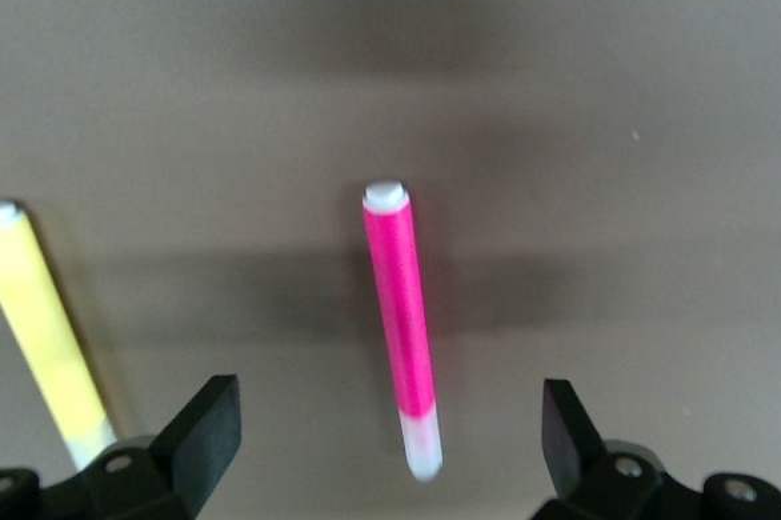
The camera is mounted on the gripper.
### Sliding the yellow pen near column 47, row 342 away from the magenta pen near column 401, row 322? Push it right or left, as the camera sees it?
Left

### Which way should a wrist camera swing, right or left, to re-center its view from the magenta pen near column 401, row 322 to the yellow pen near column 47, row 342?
Left

